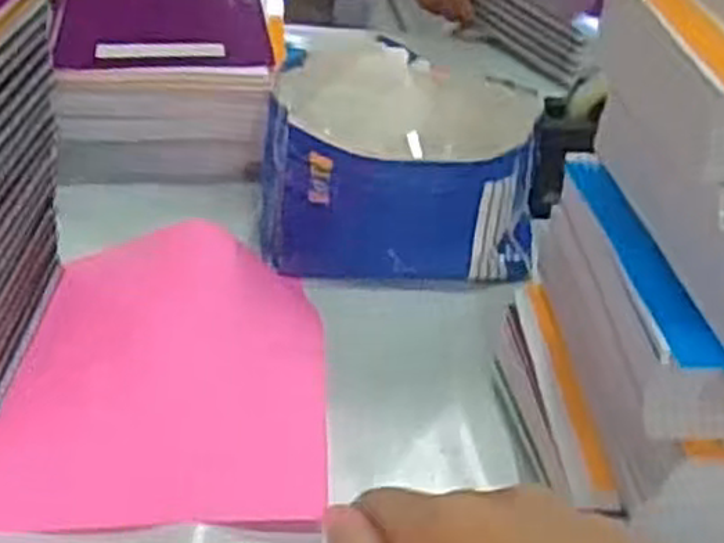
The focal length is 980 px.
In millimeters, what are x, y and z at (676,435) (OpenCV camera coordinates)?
(152, 79, 471)

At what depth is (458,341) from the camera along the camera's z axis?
720 mm

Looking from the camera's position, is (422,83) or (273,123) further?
(422,83)

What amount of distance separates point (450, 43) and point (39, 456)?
86.4 centimetres

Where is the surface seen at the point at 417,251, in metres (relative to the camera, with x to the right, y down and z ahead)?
(0.041, -0.015, 0.730)

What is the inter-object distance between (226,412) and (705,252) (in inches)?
13.31

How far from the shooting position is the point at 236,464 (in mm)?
641

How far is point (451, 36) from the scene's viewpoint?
1.283m

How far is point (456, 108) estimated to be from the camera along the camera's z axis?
870 millimetres

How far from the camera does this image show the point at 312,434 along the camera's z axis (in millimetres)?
660

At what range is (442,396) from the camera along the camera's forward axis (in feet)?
2.266

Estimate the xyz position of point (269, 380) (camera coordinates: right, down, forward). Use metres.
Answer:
(-0.064, 0.075, 0.671)

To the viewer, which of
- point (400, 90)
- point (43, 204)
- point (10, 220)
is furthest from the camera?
point (400, 90)

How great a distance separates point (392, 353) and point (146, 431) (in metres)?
0.184

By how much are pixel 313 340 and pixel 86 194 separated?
33.1 centimetres

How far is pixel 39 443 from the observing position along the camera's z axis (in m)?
0.601

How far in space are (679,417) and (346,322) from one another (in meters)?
0.300

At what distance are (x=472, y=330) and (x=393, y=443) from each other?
4.74 inches

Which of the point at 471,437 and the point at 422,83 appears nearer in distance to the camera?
the point at 471,437

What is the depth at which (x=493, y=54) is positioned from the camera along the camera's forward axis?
1.238 meters

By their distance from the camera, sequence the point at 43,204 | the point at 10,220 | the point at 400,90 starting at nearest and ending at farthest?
the point at 10,220, the point at 43,204, the point at 400,90

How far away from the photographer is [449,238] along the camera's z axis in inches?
28.53

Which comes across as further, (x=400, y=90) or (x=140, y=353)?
(x=400, y=90)
